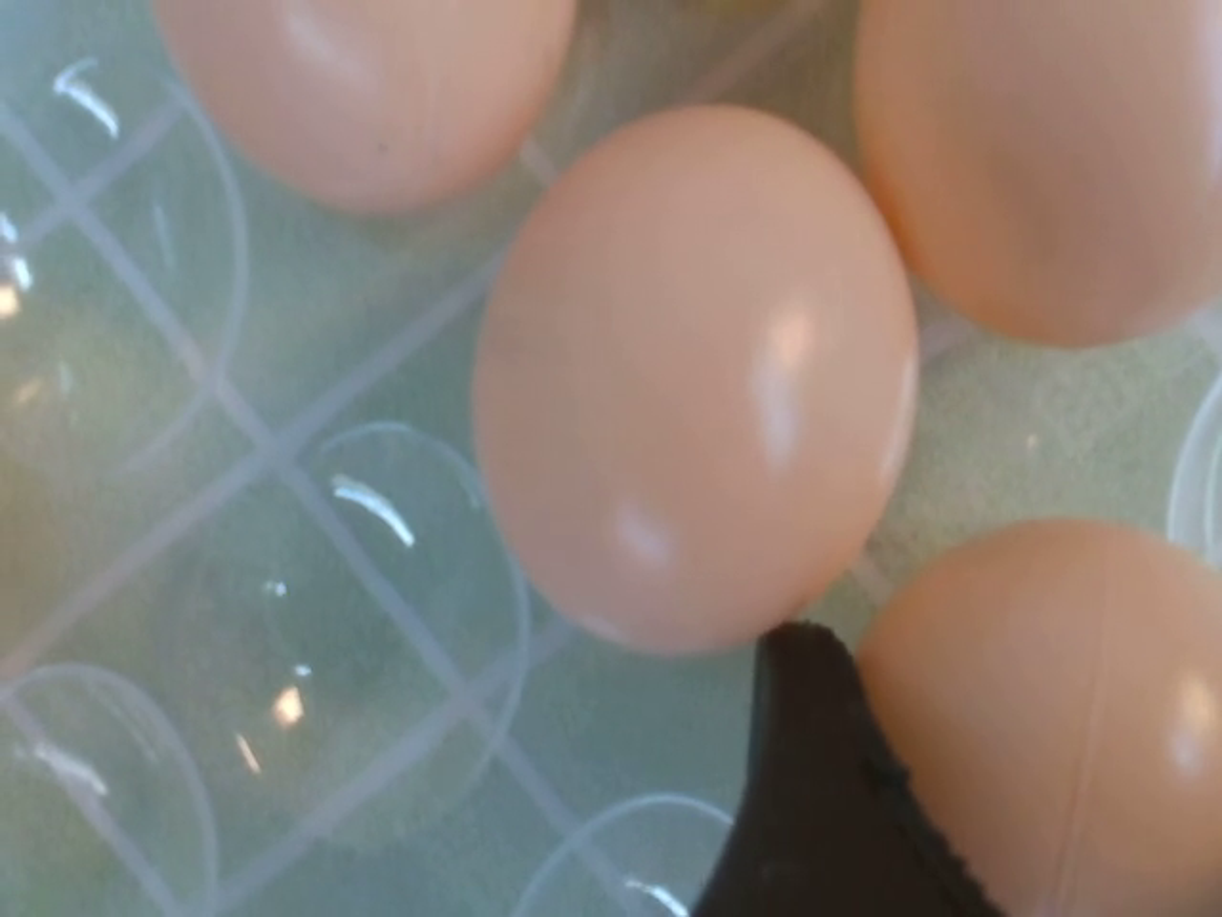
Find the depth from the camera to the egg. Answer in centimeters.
10.5 cm
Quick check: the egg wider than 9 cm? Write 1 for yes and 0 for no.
0
